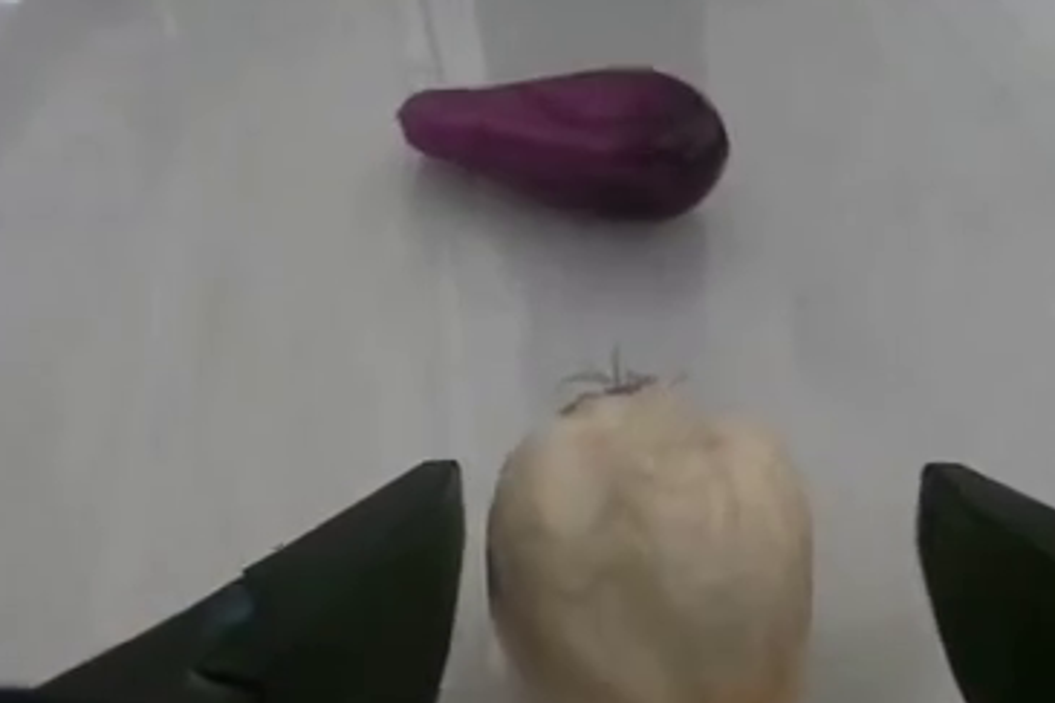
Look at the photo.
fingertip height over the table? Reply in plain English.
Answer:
The tips are 1.7 centimeters up.
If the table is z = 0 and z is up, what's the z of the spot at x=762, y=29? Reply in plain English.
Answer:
Its height is 0.0 centimeters.
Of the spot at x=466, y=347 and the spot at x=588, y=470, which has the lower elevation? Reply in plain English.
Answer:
The spot at x=466, y=347 is lower.
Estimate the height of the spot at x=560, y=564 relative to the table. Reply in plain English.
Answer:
Its height is 3.2 centimeters.
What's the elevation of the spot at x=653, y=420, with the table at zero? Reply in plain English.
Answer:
It's 3.4 centimeters up.
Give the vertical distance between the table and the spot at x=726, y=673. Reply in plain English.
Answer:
Its height is 2.9 centimeters.
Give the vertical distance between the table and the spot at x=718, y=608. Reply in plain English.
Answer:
It's 3.2 centimeters up.
